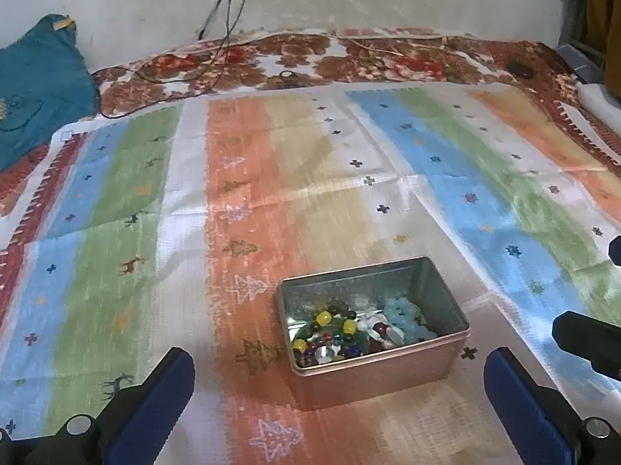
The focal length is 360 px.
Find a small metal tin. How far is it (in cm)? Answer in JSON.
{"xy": [405, 367], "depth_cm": 26.4}
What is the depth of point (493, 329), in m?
0.325
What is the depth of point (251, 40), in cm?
92.1
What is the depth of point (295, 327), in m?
0.333
